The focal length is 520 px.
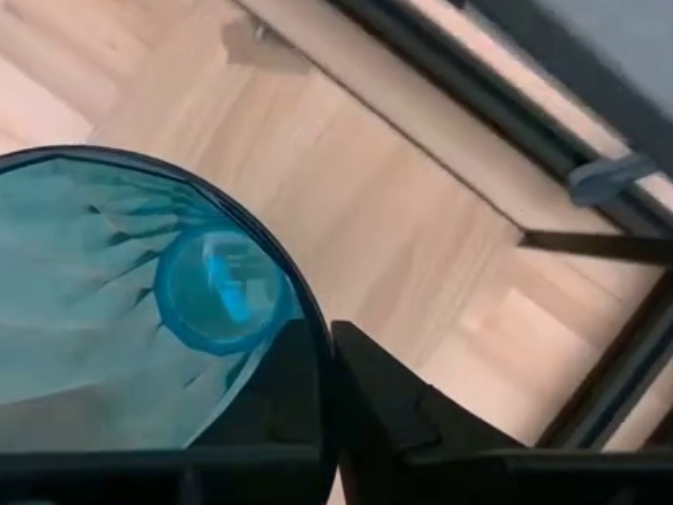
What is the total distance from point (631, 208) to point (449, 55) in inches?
5.23

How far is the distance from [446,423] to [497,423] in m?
0.28

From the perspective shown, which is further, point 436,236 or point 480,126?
point 480,126

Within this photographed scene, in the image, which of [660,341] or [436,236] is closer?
[436,236]

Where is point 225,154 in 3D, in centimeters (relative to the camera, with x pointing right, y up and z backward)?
(-5.4, 4.7, -24.4)

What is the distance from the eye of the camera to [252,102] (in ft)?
0.81

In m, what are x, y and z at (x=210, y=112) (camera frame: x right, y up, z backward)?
(-0.060, 0.067, -0.242)

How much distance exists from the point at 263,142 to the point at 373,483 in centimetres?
19.8

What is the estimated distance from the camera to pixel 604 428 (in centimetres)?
30.9

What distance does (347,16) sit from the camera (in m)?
0.29

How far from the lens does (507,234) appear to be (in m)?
0.27

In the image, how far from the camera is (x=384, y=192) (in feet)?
0.84

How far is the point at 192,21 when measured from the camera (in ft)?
0.78

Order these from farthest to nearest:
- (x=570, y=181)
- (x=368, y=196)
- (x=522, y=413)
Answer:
(x=522, y=413), (x=570, y=181), (x=368, y=196)

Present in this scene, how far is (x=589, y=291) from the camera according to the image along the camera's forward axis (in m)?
0.32

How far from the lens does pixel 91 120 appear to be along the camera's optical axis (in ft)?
0.90

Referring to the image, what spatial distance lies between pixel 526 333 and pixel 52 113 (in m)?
0.30

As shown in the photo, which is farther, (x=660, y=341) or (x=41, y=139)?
(x=660, y=341)

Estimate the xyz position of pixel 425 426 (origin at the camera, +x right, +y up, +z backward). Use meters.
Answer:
(0.011, -0.021, -0.065)

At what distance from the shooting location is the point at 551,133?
0.29m

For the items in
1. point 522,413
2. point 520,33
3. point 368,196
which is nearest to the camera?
point 520,33

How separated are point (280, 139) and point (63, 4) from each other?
5.80 inches

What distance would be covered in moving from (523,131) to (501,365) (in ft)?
0.44
